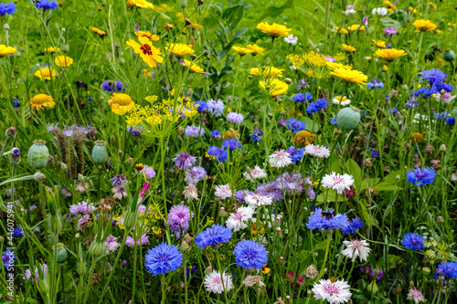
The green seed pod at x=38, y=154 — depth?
71.2 cm.

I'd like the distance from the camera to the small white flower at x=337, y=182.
75.8 cm.

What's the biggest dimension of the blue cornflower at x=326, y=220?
4.6 cm.

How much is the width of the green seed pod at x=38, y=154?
3.1 cm.

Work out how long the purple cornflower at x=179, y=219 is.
4.2 cm.

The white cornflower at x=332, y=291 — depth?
68.3 cm.

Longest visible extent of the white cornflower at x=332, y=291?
4.2 cm.

